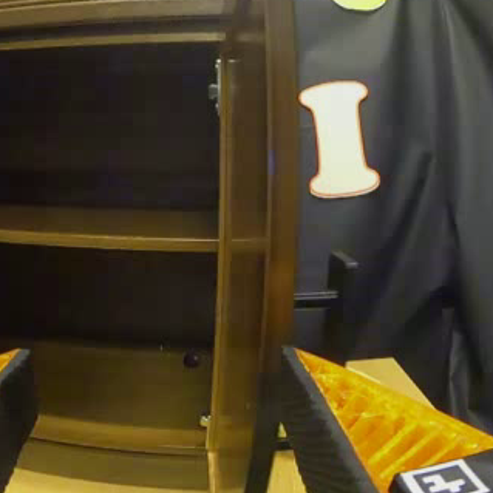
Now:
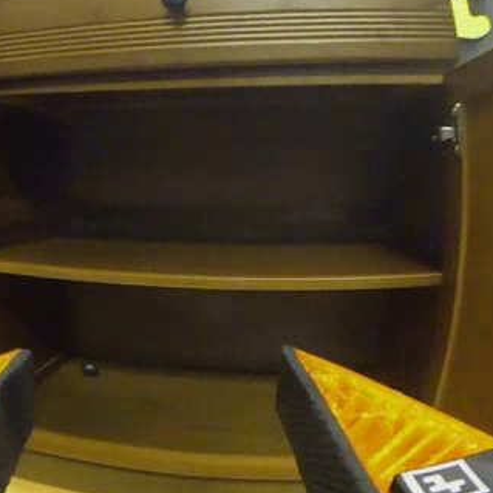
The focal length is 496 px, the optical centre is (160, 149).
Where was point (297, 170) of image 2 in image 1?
[147, 137]
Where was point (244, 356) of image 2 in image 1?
[106, 321]
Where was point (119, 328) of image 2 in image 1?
out of view
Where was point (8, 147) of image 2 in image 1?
out of view
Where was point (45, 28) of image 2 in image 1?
out of view
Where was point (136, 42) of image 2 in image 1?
out of view
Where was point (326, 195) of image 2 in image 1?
[176, 162]
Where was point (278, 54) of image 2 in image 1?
[49, 16]
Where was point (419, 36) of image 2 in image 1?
out of view
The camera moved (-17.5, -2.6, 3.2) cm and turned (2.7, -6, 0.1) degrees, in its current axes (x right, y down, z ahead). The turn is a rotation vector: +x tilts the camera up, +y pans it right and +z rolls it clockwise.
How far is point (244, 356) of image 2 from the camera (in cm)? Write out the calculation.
Same point in image 1: (106, 321)
Lens distortion: too large to triangulate
Depth ≈ 88.5 cm
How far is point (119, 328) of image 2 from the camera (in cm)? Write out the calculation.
Same point in image 1: out of view, so can't triangulate
Depth ≈ 92.4 cm
